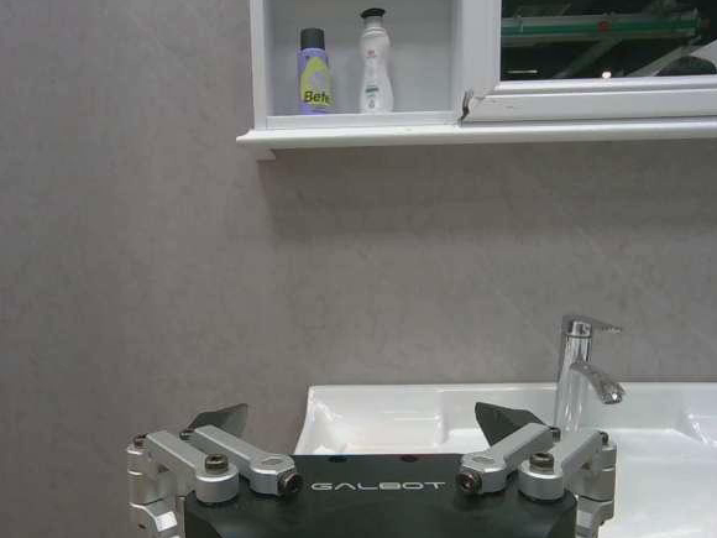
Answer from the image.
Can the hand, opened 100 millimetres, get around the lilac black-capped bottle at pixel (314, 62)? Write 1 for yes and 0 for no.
1
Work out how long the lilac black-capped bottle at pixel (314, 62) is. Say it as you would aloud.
One hundred twenty millimetres
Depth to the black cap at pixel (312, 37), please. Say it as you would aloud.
Six hundred sixty-three millimetres
